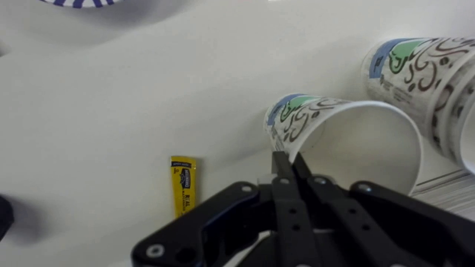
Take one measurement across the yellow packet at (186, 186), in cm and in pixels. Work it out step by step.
True span: about 2.5 cm
Edge pixels: (173, 186), (195, 186)
Span in the image = 195 - 173 = 22 px
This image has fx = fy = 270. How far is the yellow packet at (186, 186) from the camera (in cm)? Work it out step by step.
Distance from the camera = focal length * true span / span in the image = 270 * 2.5 / 22 = 30.7 cm
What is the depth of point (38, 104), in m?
0.250
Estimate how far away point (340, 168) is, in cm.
25.6
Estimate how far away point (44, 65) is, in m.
0.236
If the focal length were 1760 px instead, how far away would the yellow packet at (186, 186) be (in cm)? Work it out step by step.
Distance from the camera = focal length * true span / span in the image = 1760 * 2.5 / 22 = 200.0 cm
